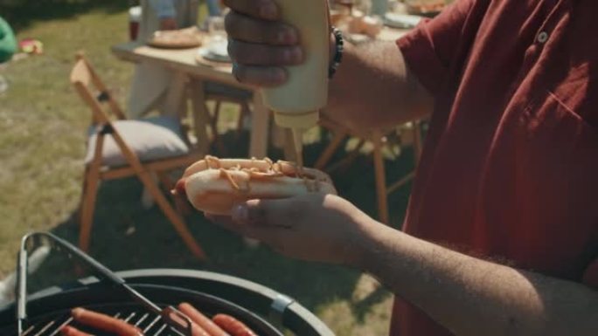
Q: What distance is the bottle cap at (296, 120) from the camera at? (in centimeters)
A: 97.4 centimeters
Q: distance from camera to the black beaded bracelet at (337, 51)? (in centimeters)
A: 108.9 centimeters
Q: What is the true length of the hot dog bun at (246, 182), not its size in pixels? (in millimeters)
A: 162 millimeters
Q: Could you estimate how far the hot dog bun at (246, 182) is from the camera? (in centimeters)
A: 105.5 centimeters
